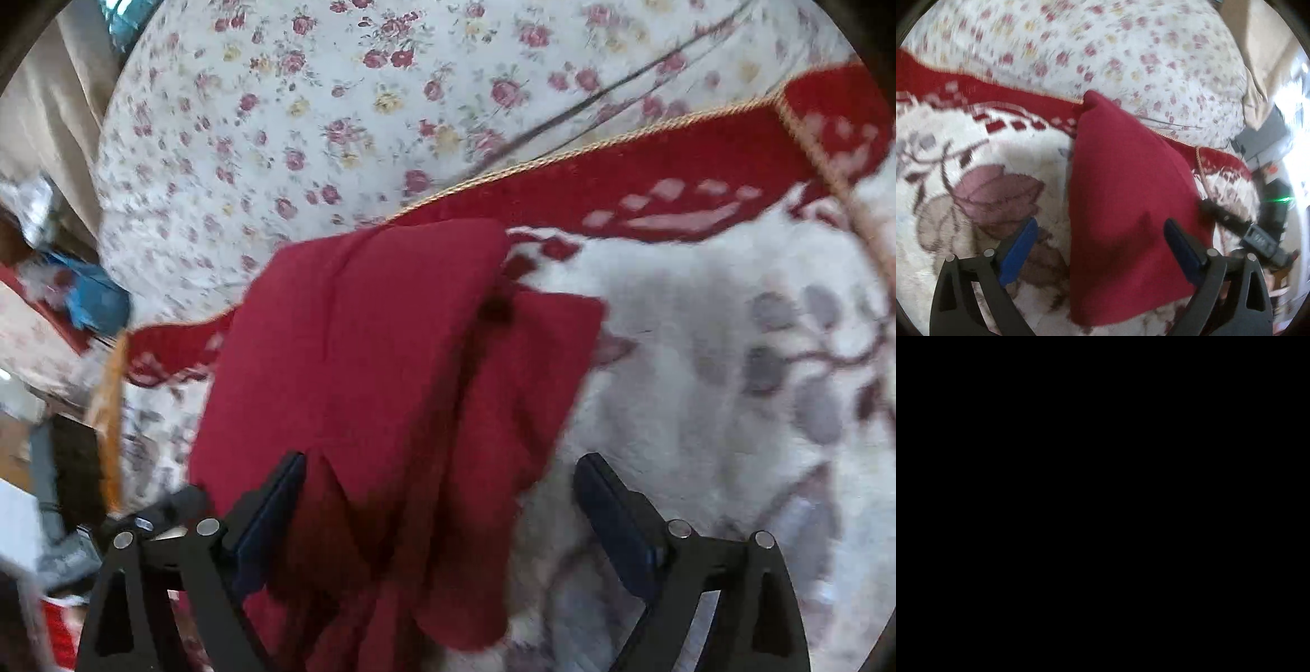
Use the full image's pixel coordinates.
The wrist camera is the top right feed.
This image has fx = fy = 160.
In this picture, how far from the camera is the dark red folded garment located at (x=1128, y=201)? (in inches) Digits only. 5.2
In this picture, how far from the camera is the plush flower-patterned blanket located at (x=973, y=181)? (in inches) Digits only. 4.6
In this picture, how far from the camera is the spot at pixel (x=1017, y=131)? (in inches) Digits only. 7.1
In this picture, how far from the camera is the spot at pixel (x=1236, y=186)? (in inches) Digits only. 17.2
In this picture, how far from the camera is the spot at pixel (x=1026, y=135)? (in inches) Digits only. 7.3
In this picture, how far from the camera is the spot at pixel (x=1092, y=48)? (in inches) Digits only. 9.8
